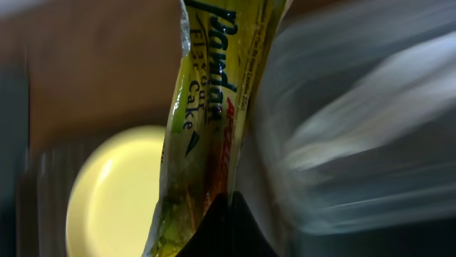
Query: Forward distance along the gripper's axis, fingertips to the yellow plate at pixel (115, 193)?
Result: Close to 0.120 meters.
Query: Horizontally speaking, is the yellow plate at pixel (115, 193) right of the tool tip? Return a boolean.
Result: False
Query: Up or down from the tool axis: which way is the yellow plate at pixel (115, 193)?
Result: It's down.
